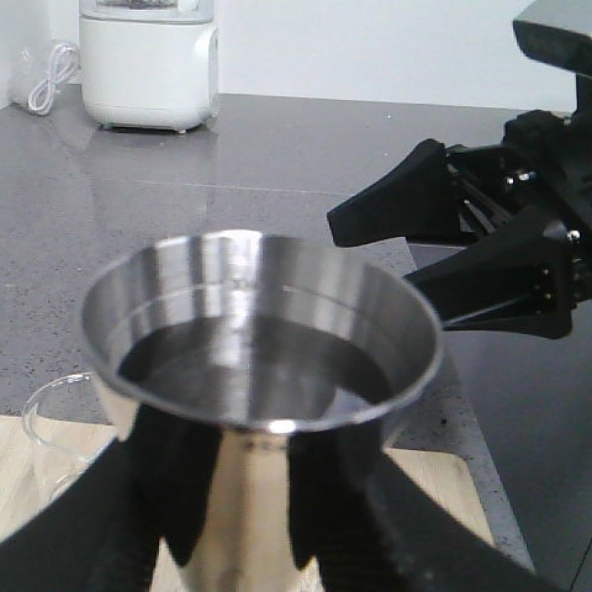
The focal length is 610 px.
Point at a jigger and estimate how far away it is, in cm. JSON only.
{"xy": [260, 360], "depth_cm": 11.5}
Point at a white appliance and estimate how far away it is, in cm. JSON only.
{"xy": [148, 49], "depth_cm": 82.7}
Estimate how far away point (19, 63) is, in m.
0.97
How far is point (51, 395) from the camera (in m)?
0.35
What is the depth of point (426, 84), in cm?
117.8
